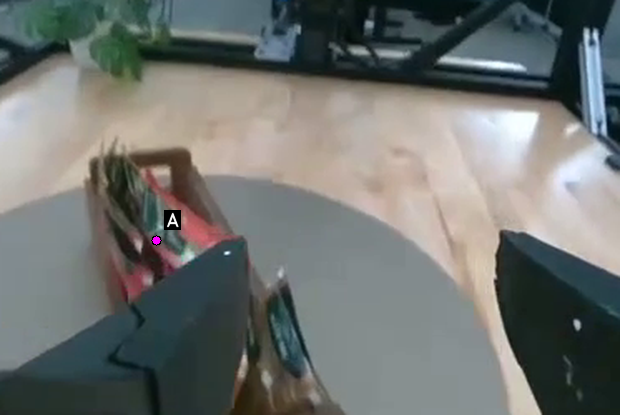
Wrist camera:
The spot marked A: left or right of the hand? The side of the gripper that the spot marked A is on is the left.
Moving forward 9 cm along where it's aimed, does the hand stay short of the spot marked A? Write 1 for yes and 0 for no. 1
